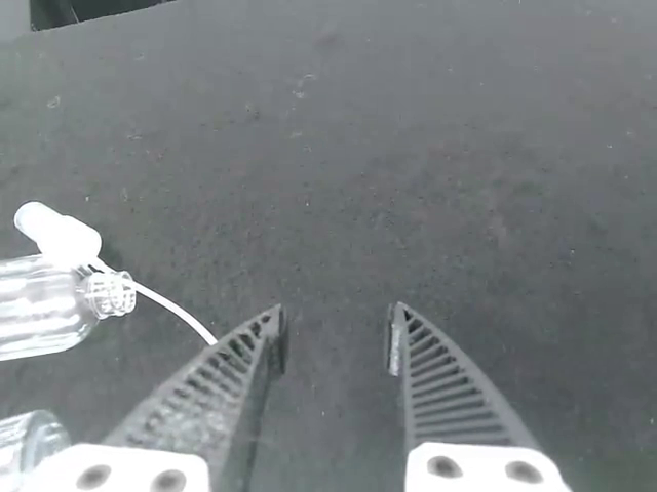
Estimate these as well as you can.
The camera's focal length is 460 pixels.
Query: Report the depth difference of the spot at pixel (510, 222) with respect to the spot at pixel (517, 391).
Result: 4.5cm
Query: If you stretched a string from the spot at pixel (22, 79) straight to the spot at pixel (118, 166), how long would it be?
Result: 13.1cm
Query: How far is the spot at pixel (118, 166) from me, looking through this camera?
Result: 26.9cm
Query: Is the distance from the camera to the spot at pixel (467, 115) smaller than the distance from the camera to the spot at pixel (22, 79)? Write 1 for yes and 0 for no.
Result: 1
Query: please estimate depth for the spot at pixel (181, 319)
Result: 20.8cm
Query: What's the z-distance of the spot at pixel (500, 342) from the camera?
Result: 19.1cm
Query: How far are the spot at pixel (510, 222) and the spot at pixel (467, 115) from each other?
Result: 8.0cm
